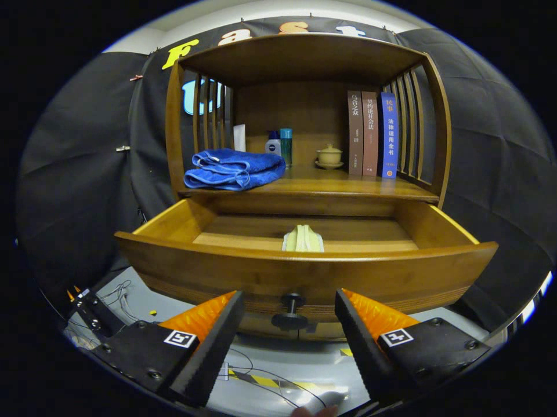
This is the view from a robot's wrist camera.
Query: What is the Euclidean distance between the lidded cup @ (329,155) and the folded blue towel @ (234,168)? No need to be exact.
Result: My estimate is 287 millimetres.
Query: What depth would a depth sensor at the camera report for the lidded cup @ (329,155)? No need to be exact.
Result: Around 509 millimetres.
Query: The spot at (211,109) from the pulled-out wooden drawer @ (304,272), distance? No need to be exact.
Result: Roughly 559 millimetres.
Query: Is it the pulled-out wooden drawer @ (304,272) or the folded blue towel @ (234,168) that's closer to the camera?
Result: Closer: the pulled-out wooden drawer
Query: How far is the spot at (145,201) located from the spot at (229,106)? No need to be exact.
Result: Roughly 994 millimetres in a straight line.
